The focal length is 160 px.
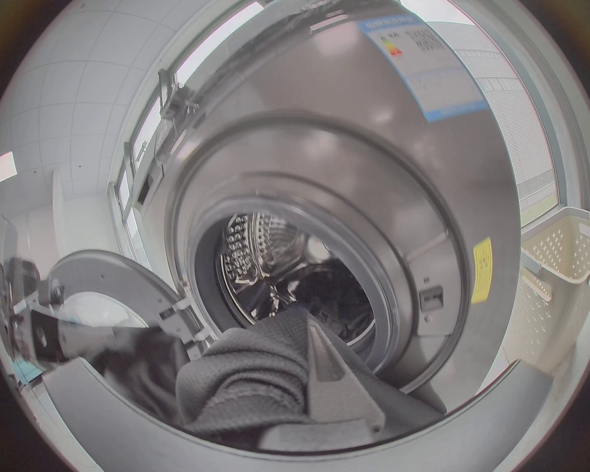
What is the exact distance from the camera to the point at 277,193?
14.1 centimetres

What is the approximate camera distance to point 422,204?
3.73 inches

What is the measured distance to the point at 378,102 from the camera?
8.5 centimetres

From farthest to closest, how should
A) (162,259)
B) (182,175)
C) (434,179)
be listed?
1. (162,259)
2. (182,175)
3. (434,179)

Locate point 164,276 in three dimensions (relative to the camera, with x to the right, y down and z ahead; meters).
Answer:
(-0.316, 0.100, 0.309)

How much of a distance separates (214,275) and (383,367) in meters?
0.31

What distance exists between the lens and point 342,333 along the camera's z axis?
0.28 metres

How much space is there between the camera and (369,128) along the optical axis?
94mm

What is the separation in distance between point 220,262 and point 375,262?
283mm

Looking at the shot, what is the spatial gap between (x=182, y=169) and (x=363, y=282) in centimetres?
25.6

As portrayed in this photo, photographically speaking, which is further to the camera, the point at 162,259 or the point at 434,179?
the point at 162,259

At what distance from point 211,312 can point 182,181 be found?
234mm

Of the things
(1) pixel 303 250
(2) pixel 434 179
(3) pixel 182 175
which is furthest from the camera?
(1) pixel 303 250

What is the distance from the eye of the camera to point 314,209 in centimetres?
13.2

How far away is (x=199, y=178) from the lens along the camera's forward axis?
17.9 centimetres

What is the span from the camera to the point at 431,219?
0.310ft

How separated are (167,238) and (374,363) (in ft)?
1.23

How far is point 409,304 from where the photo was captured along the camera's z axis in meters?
0.12

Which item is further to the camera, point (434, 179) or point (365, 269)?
point (365, 269)

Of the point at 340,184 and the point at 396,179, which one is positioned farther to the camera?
the point at 340,184

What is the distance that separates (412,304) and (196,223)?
0.27 metres

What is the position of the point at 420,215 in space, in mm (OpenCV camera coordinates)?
(90, -14, 98)

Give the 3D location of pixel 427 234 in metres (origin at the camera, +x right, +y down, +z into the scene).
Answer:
(0.098, -0.001, 0.099)
